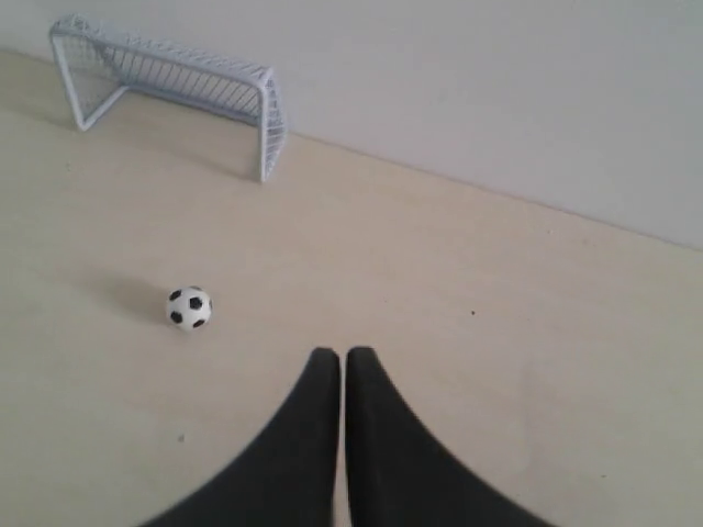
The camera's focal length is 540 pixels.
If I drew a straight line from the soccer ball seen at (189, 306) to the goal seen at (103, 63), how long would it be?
approximately 31.8 cm
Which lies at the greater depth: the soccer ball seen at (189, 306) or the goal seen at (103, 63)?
the goal
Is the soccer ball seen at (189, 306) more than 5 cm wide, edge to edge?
no
